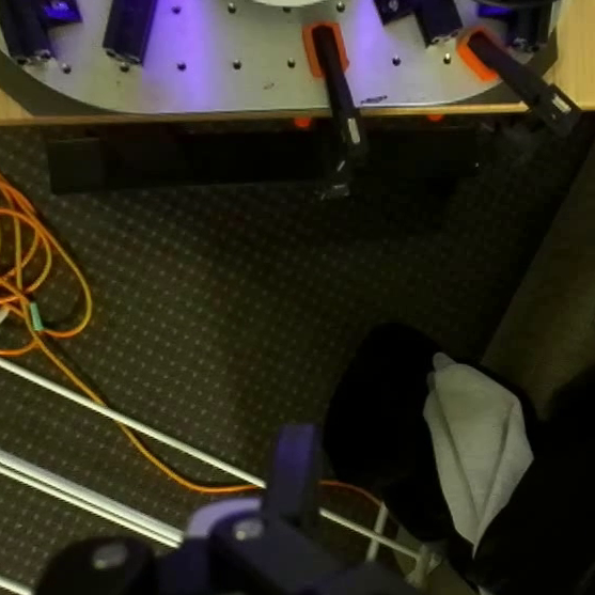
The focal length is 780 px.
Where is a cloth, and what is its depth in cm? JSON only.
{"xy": [473, 415], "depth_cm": 83.6}
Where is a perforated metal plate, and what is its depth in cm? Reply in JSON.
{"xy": [226, 65], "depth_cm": 59.6}
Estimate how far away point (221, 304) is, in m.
1.306
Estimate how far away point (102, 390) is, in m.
1.288
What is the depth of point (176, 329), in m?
1.298
